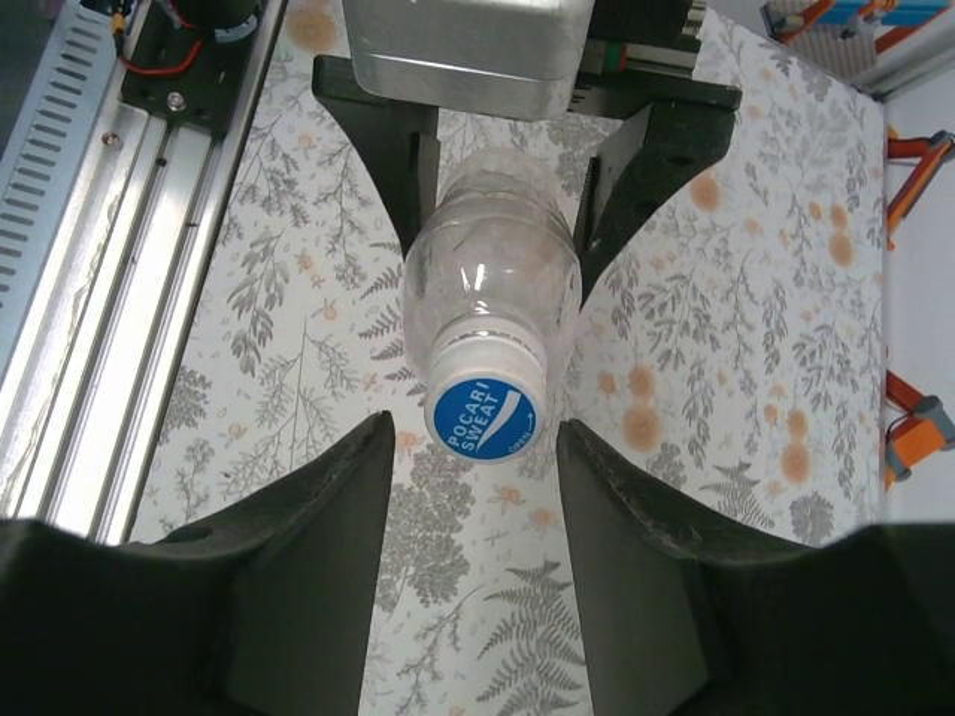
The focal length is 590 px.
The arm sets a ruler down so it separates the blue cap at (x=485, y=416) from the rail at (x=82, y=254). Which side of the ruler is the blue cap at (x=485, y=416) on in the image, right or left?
right

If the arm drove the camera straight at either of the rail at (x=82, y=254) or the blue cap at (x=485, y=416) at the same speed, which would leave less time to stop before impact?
the blue cap

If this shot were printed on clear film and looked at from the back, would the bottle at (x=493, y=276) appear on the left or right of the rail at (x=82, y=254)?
left

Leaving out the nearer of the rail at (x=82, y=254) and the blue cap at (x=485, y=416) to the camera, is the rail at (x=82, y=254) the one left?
yes

